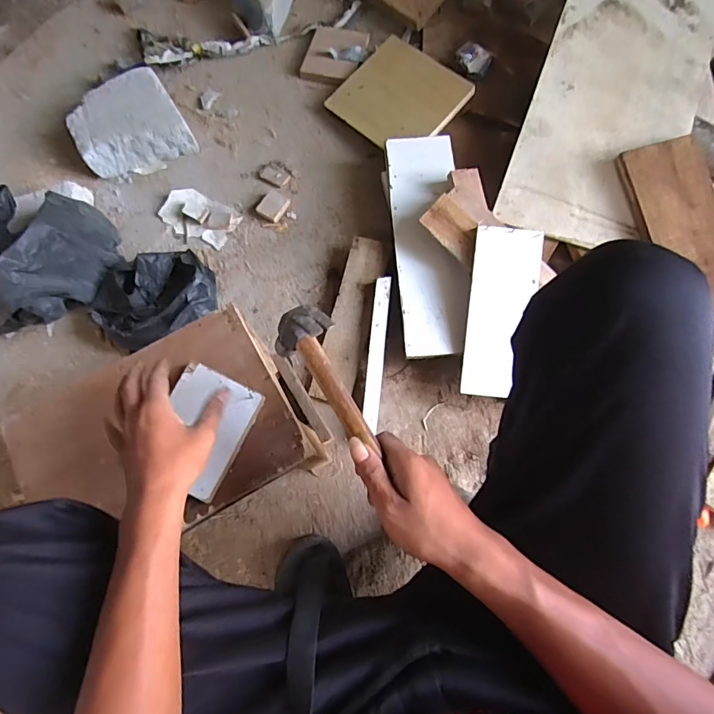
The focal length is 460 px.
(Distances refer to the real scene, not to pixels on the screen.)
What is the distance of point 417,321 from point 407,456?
38.6cm

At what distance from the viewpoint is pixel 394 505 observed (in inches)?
14.33

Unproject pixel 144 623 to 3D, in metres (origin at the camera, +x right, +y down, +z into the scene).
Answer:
(-0.157, 0.196, 0.335)

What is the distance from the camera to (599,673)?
1.056ft

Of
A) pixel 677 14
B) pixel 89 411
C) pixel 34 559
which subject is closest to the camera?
pixel 34 559

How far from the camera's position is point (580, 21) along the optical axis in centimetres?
78.7

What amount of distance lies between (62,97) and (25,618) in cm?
105.9

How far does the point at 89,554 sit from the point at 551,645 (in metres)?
0.378

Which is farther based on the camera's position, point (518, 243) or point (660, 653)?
point (518, 243)

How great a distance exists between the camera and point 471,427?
748mm

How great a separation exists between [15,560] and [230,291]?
545 millimetres

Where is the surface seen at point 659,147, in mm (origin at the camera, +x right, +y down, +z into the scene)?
(490, -340, 739)

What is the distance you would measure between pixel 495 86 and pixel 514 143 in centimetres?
15.4

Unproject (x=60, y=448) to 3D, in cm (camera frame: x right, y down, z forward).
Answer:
(-34.9, 10.7, 53.5)

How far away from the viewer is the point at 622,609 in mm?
350

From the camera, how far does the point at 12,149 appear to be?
94.4 centimetres

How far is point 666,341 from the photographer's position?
13.22 inches

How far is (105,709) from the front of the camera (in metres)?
0.300

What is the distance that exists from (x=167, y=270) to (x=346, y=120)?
0.456 metres

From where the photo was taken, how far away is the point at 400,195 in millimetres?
791

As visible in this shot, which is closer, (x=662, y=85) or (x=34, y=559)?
(x=34, y=559)

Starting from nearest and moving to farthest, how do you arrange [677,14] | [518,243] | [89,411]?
[89,411], [518,243], [677,14]

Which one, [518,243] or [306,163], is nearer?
[518,243]
